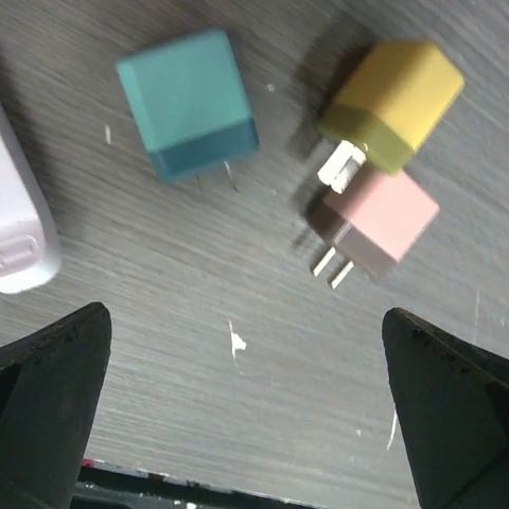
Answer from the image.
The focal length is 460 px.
If you numbered the teal USB plug seen at [182, 85] and the brown USB plug seen at [370, 222] from left to right, which would get number 1: the brown USB plug seen at [370, 222] or the teal USB plug seen at [182, 85]?
the teal USB plug
Would lifting the brown USB plug seen at [370, 222] straight up in the picture leave it on the right side of the image?
yes
